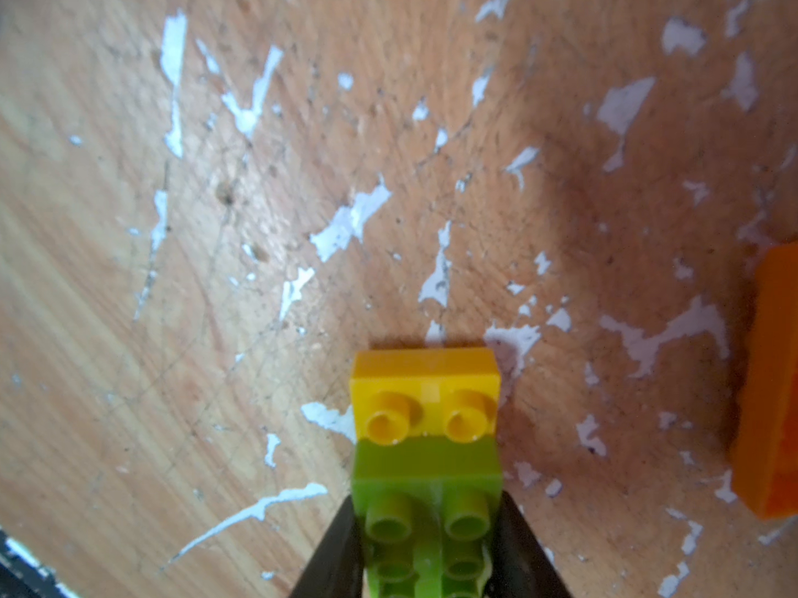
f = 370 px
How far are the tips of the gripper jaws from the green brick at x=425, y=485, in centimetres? 2.3
